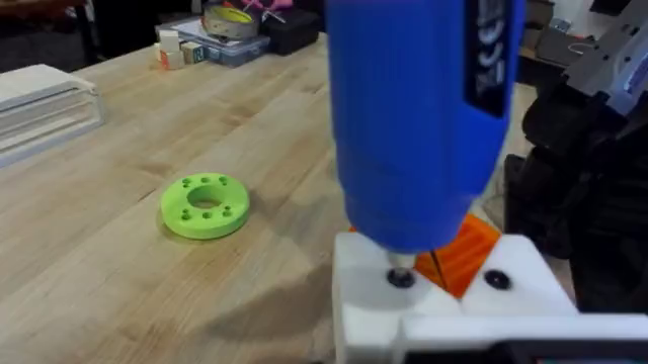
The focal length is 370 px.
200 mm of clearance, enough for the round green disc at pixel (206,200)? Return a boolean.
True
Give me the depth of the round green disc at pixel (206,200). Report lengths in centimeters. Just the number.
39.9
